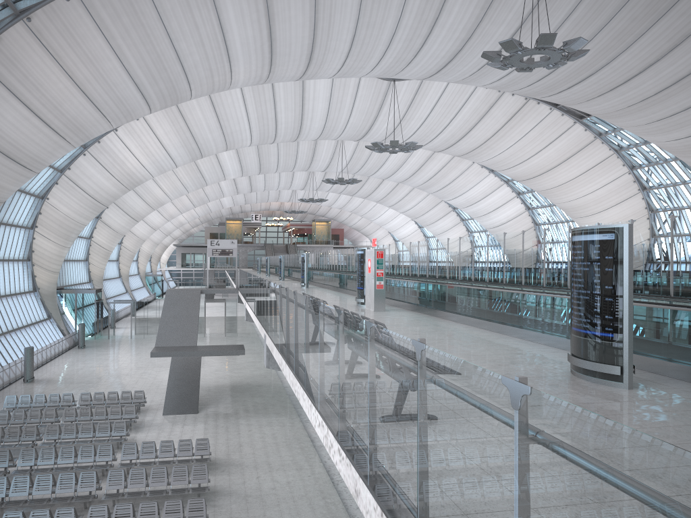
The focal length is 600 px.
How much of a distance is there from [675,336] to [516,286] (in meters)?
6.61

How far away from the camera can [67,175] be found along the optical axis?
4059cm

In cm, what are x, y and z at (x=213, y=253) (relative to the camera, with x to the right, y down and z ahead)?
(-698, -30, 3168)

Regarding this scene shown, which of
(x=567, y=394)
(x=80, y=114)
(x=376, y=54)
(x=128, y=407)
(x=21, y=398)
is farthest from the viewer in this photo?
(x=376, y=54)

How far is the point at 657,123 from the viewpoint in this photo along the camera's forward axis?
35121 mm

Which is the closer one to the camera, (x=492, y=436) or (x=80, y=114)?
(x=492, y=436)

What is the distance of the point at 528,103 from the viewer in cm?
4473

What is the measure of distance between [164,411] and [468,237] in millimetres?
15234

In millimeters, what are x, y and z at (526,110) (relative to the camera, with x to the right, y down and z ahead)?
(13669, -11268, 45317)

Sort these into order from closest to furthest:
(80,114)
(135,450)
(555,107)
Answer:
1. (135,450)
2. (80,114)
3. (555,107)

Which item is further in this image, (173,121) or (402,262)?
(173,121)

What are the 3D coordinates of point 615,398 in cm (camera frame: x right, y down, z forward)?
(284, 148, 631)

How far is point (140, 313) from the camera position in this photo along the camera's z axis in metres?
49.5

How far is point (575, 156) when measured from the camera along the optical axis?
4852 cm

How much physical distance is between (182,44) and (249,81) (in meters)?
6.17

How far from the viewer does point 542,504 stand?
176 centimetres

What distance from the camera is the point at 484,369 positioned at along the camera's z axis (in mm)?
2150

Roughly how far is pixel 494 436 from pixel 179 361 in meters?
28.8

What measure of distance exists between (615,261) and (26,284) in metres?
43.0

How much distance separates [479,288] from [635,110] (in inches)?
1066

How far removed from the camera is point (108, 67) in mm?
24821

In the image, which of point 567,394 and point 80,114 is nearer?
point 567,394

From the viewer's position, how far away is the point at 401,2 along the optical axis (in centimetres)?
2621
